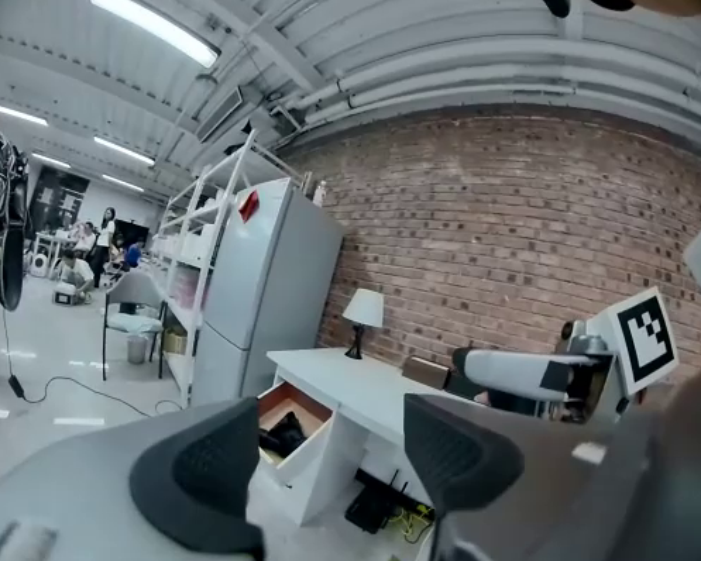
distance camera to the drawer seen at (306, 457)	57 cm
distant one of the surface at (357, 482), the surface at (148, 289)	the surface at (148, 289)
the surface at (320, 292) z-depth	130 cm
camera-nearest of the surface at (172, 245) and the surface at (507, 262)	the surface at (507, 262)
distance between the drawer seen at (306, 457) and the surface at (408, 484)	70 cm
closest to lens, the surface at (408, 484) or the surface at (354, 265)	the surface at (408, 484)
